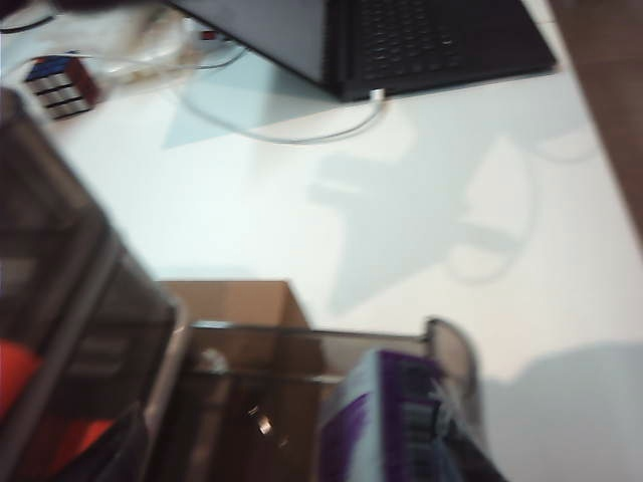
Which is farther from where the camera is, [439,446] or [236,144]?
[236,144]

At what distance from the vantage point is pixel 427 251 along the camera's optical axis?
0.350 metres

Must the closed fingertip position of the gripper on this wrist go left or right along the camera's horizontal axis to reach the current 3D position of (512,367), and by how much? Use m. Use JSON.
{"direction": "right", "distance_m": 0.122}

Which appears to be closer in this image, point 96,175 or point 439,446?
point 439,446

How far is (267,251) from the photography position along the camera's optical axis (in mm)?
382

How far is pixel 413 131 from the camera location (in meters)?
0.446

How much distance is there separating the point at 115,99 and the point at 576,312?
0.582m

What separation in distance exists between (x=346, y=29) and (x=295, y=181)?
0.257m

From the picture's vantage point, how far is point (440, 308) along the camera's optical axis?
31.7 centimetres

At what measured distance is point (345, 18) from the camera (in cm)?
59.2

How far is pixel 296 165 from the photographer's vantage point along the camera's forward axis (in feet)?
1.463

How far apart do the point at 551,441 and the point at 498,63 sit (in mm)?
366

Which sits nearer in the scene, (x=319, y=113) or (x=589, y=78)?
(x=319, y=113)

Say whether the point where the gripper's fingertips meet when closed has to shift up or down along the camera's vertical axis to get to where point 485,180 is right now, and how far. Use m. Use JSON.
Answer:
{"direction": "up", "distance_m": 0.090}

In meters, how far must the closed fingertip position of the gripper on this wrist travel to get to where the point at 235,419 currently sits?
0.115

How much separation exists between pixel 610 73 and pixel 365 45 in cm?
146.6

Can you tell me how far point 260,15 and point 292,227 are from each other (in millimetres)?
254

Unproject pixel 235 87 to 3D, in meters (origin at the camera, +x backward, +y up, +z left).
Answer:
(-0.563, 0.190, 0.116)

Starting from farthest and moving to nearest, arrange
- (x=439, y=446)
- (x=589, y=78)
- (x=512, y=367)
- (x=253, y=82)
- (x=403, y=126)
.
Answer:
(x=589, y=78)
(x=253, y=82)
(x=403, y=126)
(x=512, y=367)
(x=439, y=446)

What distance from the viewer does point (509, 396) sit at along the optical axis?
27.2 centimetres

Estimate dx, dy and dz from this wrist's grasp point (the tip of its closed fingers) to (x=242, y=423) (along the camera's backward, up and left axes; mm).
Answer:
(-104, -41, 29)

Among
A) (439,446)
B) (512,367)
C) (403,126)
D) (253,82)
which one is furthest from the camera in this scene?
(253,82)

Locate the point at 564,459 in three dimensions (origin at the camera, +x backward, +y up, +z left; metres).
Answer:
(-0.245, -0.116, -0.125)

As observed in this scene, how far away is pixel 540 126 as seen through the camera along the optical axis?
41.6 cm

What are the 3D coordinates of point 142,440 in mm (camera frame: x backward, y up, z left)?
(-95, -41, 39)

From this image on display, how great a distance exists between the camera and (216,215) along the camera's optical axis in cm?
42.1

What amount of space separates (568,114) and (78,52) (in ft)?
1.944
